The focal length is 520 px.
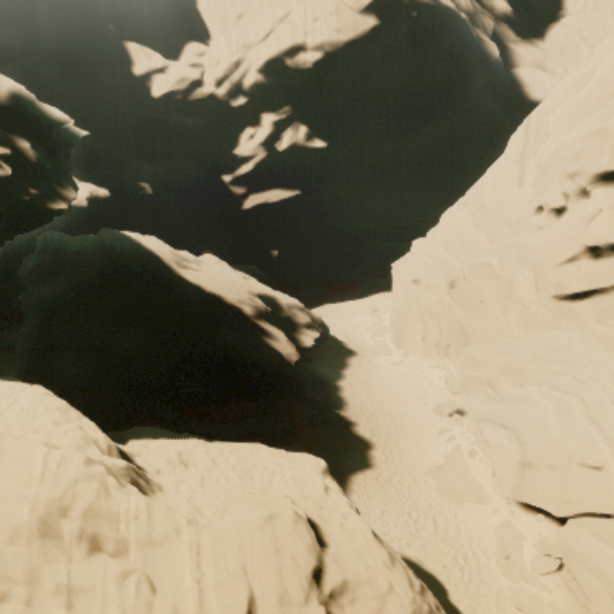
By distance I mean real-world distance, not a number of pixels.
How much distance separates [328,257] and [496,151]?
2956 cm

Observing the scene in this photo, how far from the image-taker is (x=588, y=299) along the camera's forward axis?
3206cm

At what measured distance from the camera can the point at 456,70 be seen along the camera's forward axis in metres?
70.0

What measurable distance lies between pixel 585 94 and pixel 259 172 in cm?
3779

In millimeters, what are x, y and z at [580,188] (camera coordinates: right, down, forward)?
(15184, -6529, 31933)

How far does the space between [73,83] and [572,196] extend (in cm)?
5141

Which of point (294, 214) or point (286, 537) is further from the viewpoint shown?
point (294, 214)

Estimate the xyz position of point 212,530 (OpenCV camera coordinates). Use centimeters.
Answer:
(-240, 562, 1236)

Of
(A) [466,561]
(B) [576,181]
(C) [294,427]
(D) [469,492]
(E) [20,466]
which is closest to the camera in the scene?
(E) [20,466]

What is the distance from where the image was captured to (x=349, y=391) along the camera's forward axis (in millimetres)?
34990

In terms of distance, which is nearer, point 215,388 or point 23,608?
point 23,608

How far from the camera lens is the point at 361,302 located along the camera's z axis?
64.9 m

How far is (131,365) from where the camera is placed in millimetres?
28661

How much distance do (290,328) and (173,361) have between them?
988cm

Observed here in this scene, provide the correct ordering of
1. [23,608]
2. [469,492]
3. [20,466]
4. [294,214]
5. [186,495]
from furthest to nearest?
[294,214] > [469,492] > [186,495] > [20,466] > [23,608]

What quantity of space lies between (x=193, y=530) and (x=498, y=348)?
22.8 m

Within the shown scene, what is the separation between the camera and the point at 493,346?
3058 centimetres

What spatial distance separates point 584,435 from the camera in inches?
886

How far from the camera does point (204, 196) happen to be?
59.9 m

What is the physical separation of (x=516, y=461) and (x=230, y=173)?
159 feet

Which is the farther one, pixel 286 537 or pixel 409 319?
pixel 409 319

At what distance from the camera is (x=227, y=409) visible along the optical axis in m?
29.8

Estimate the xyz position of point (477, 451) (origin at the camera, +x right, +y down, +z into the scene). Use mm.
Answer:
(8333, 7337, 26602)
